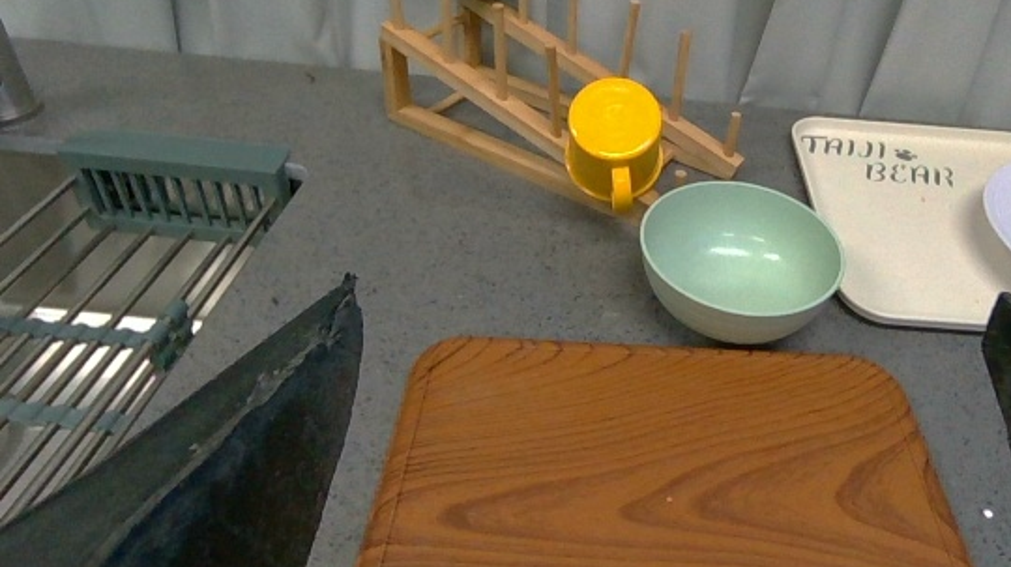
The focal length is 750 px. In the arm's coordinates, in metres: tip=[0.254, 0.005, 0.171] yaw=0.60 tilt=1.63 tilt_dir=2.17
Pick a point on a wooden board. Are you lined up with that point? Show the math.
Wooden board: pixel (656, 485)
Where the gripper would land if lowered straight down: below the picture
Offset right in the picture ≈ 0.029 m
Offset up in the picture ≈ 0.196 m
Picture right, in the arm's axes = (cos(yaw), sin(yaw)) = (cos(0.60), sin(0.60)) = (0.825, 0.565)
Picture up, in the arm's axes = (-sin(yaw), cos(yaw)) = (-0.565, 0.825)
Move = offset right * picture right + offset up * picture up = 0.029 * (0.825, 0.565) + 0.196 * (-0.565, 0.825) = (-0.087, 0.178) m
Target = tip + move = (0.254, 0.005) + (-0.087, 0.178) = (0.167, 0.183) m
Length of the move = sqrt((-0.087)^2 + 0.178^2) = 0.198 m
Lined up (within 0.02 m)? 0.198 >= 0.02, so no
